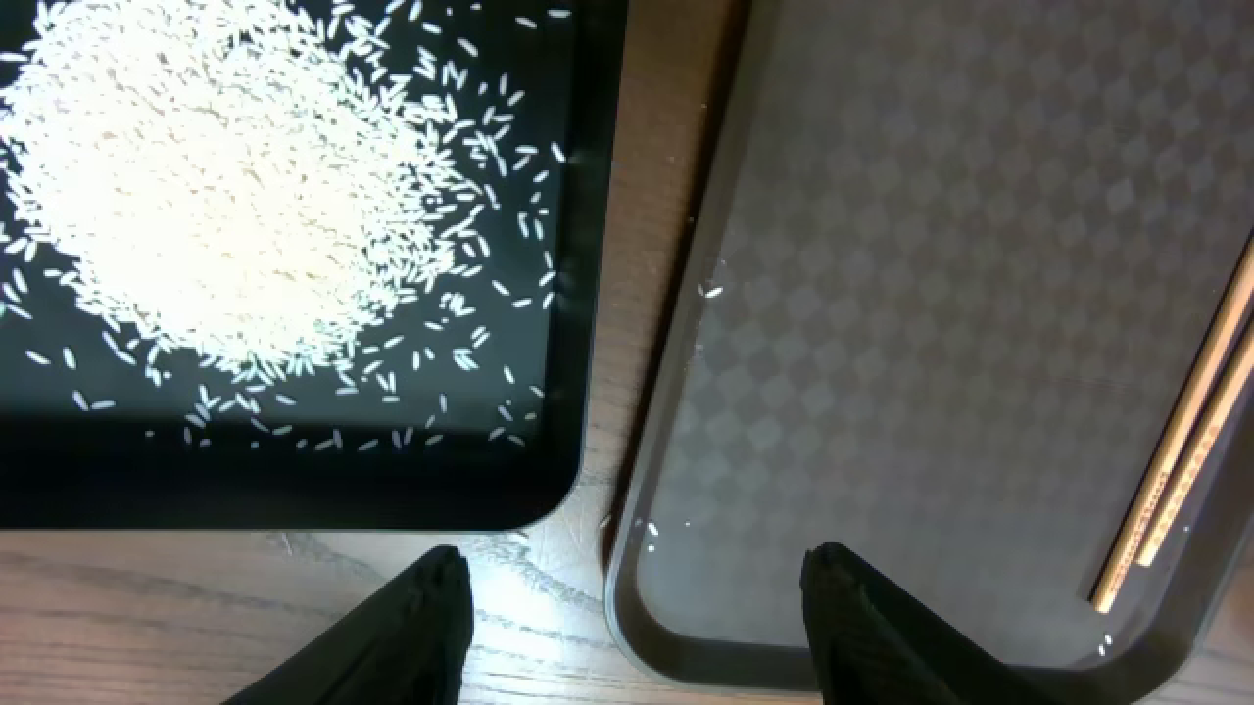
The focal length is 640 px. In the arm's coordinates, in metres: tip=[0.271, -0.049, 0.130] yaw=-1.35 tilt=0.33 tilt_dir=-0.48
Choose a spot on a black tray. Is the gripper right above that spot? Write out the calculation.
Black tray: at (294, 490)
Spot straight below the gripper: (546, 371)
Error right in the image: about -0.082 m
Error up in the image: about -0.033 m
Image right, in the arm's axes = (cos(yaw), sin(yaw)) = (cos(-1.35), sin(-1.35)) = (0.219, -0.976)
Image up, in the arm's axes = (-sin(yaw), cos(yaw)) = (0.976, 0.219)
Move = error right * image right + error up * image up = -0.082 * (0.219, -0.976) + (-0.033) * (0.976, 0.219) = (-0.050, 0.073) m
New position = tip + move = (0.271, -0.049) + (-0.050, 0.073) = (0.221, 0.024) m
Distance to move = sqrt((-0.050)^2 + 0.073^2) = 0.088 m
Lined up (within 0.02 m)? 0.088 >= 0.02, so no
